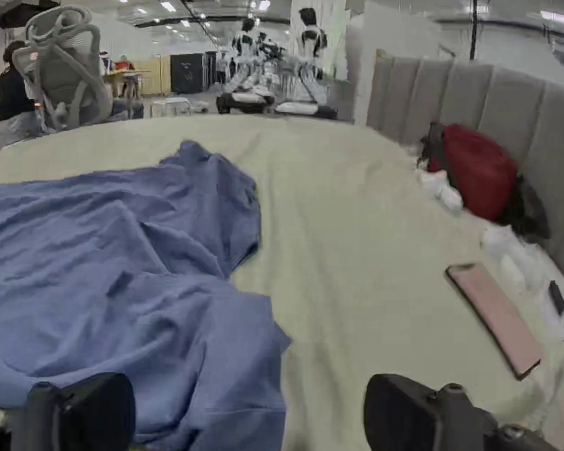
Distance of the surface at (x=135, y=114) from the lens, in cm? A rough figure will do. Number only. 146
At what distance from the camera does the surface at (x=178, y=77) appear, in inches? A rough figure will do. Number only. 222
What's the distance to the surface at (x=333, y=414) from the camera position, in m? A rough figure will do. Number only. 0.14
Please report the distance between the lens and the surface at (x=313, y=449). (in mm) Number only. 117
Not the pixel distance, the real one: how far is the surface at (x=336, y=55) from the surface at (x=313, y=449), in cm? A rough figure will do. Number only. 384
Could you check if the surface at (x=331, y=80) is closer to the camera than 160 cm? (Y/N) N
